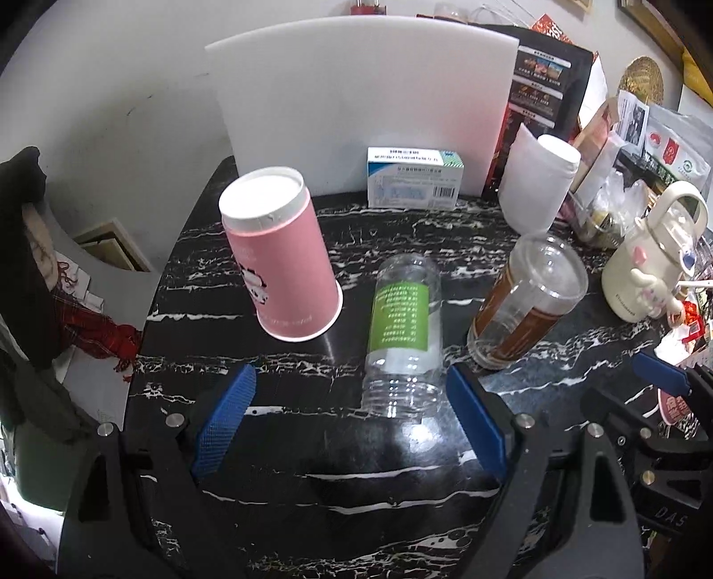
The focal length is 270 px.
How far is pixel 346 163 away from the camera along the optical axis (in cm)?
34.3

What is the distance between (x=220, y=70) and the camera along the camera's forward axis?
0.715 feet

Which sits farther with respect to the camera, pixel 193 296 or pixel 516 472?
pixel 193 296

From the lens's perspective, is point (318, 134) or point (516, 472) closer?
point (516, 472)

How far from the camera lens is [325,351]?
0.246 meters

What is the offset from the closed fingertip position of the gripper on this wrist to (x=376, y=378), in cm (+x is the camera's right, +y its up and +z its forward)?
(1.7, -2.9, 4.7)

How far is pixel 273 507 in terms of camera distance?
0.527 feet

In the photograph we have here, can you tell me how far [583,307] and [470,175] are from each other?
24.0 centimetres

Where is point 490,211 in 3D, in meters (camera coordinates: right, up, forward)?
(0.202, 0.107, 0.353)

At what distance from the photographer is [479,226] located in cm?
33.4

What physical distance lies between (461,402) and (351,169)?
13.03 inches

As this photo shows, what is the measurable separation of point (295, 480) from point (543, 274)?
234 mm

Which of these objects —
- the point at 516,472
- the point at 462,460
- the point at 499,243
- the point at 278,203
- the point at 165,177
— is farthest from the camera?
the point at 165,177

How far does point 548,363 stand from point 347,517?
235 mm

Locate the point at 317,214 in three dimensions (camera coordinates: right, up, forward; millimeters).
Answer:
(-46, 96, 360)

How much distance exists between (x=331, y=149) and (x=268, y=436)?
13.09 inches

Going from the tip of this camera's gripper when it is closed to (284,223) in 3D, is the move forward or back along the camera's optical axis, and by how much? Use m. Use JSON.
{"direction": "forward", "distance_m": 0.031}

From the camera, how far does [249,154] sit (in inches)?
12.51

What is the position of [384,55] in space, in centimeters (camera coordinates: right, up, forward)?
(3.6, 24.9, 21.7)

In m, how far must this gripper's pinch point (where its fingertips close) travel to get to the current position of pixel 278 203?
0.099

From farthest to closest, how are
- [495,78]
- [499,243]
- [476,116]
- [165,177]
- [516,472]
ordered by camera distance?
[165,177] → [499,243] → [476,116] → [495,78] → [516,472]

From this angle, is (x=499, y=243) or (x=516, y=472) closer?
(x=516, y=472)

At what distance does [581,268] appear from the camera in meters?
0.136

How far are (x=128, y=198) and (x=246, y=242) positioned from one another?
72.4 centimetres

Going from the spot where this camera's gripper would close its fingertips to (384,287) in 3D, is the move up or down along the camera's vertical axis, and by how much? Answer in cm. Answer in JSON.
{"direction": "up", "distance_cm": 3.2}

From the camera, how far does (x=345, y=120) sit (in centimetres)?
29.1

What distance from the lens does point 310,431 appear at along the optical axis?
202mm
